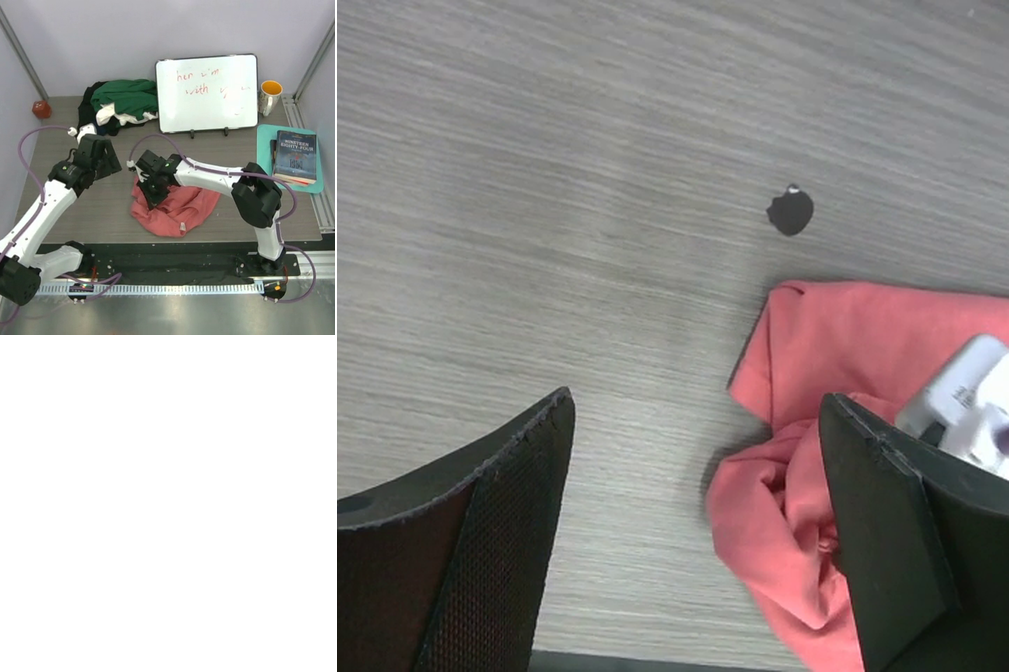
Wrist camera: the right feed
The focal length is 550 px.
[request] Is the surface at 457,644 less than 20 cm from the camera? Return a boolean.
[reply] true
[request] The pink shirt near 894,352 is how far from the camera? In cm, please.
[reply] Close to 30.9 cm.
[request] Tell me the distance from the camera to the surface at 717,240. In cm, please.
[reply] Depth: 31.6 cm.
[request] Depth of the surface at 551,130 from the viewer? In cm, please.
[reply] About 29.7 cm.
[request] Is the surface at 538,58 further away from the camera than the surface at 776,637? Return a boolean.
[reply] false
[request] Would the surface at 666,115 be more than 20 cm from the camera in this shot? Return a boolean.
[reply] true
